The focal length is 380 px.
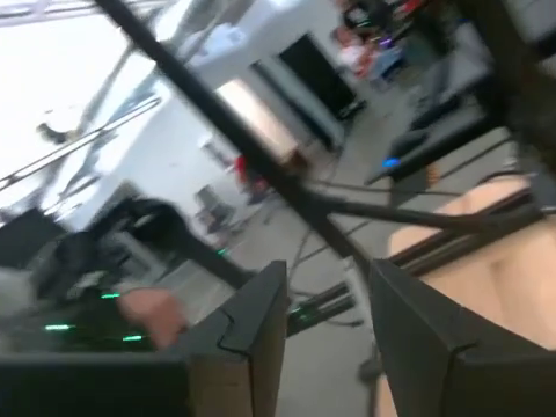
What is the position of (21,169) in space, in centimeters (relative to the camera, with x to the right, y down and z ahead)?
(-273.4, -41.5, 411.7)

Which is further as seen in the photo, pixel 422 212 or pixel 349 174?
pixel 349 174

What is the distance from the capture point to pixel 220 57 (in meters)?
5.677

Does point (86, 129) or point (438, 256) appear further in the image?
point (86, 129)

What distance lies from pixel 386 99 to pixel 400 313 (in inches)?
210.51

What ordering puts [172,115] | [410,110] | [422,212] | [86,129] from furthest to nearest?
[172,115]
[86,129]
[410,110]
[422,212]

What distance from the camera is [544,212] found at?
1.741ft

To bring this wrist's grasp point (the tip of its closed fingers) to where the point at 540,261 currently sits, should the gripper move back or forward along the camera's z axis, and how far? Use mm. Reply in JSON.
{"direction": "forward", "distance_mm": 387}

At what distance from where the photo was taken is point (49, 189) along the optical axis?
4.590 meters

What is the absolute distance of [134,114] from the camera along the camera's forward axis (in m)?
5.032

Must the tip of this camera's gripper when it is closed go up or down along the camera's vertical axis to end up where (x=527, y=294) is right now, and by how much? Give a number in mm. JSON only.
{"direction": "down", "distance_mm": 93}

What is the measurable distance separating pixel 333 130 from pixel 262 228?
1841mm

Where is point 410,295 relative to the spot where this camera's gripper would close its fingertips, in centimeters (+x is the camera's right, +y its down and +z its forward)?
(1.3, -0.1, -2.9)

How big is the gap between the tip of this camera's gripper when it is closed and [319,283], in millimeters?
2862

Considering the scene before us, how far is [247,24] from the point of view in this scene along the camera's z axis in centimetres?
559.2

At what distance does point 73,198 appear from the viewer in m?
4.894

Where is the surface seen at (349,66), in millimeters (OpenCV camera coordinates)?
(1001, -1981, 5205)

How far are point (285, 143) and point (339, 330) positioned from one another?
531.1 centimetres

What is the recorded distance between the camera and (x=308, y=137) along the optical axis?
5.878 metres

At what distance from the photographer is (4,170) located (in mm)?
3916

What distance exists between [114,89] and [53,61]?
42.56 inches

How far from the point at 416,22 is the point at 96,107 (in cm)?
371.1

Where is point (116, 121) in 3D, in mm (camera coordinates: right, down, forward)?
(-2050, -1114, 4875)

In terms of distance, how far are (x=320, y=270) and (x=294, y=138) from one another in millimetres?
3261

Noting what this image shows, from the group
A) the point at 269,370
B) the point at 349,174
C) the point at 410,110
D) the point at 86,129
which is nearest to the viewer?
the point at 269,370

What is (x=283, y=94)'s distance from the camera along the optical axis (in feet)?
18.747

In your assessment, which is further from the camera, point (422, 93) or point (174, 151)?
point (174, 151)
